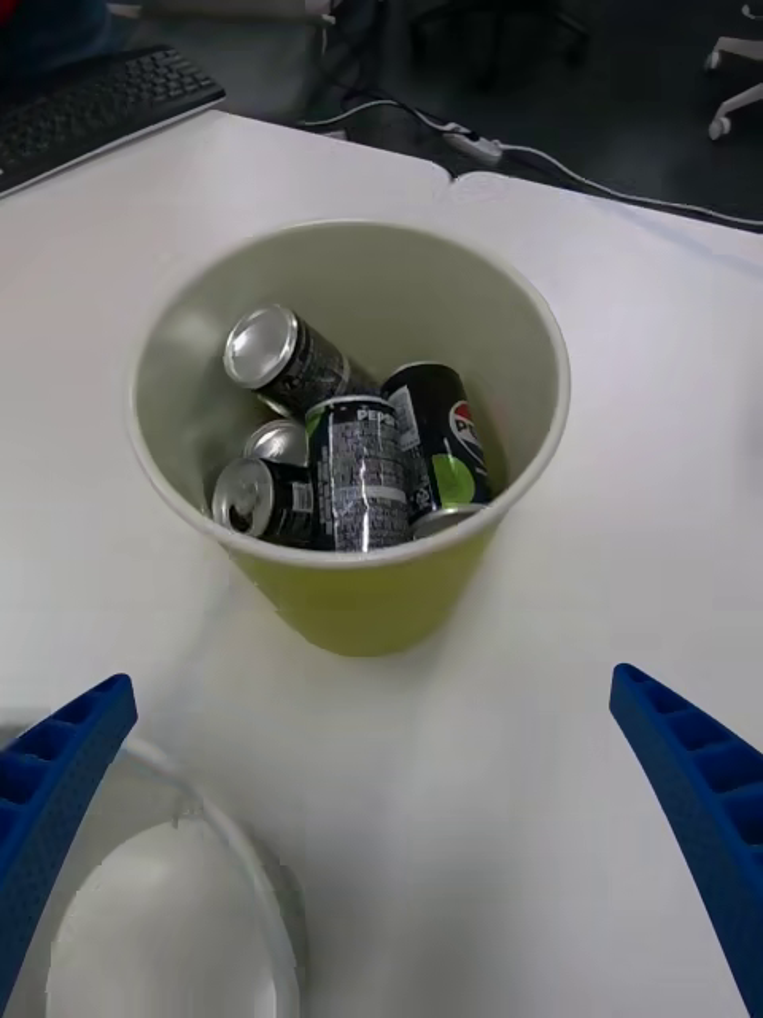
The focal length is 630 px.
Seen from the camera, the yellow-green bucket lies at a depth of 36.8 centimetres.
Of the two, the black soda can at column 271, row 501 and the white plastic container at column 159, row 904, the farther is the white plastic container.
